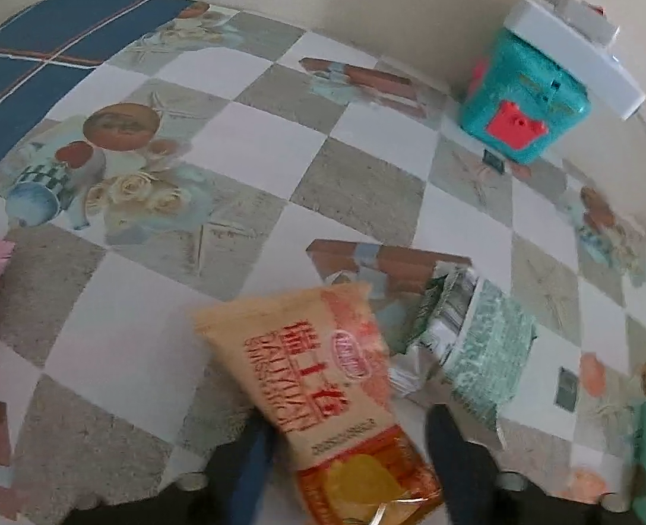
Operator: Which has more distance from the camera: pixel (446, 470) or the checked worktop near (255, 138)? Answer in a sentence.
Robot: In terms of distance to the camera, between the checked worktop near (255, 138) and pixel (446, 470) the larger belongs to the checked worktop near (255, 138).
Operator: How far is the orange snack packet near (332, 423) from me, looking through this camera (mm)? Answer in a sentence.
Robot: From where the picture was taken, the orange snack packet near (332, 423) is about 102 millimeters away.
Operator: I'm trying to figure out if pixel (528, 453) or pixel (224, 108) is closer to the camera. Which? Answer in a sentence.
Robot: Of pixel (224, 108) and pixel (528, 453), the one nearer the lens is pixel (528, 453).
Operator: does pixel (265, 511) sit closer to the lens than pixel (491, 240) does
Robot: Yes.
